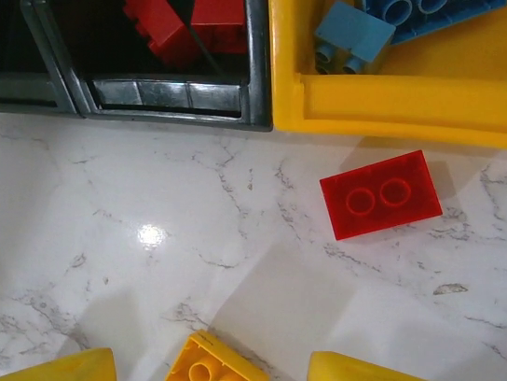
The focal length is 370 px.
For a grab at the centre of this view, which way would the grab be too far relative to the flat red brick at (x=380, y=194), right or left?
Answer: left
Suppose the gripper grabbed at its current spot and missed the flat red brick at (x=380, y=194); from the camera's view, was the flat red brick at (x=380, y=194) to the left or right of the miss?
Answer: right
